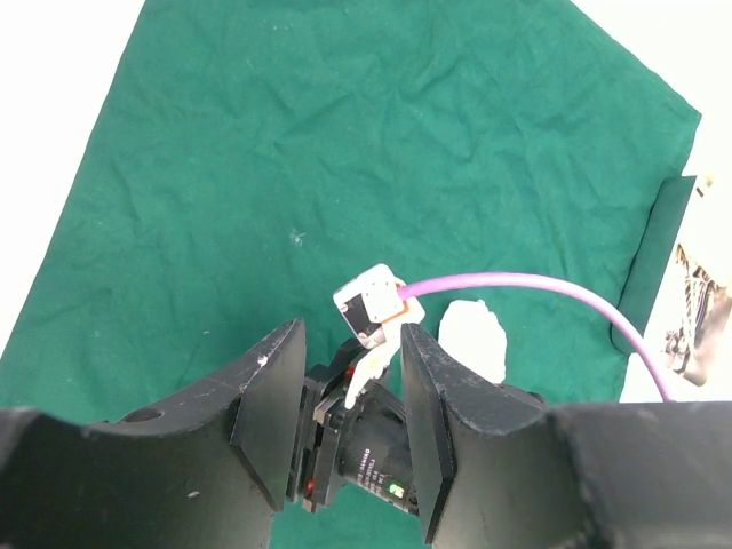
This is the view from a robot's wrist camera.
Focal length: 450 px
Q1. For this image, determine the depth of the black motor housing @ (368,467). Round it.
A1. 26 centimeters

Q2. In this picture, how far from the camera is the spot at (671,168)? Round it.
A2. 54 centimeters

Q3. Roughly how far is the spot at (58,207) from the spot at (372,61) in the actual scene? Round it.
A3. 26 centimeters

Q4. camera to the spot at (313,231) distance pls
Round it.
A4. 37 centimeters

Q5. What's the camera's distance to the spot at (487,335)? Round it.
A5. 42 centimeters

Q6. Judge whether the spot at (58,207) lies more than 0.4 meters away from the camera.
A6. nope

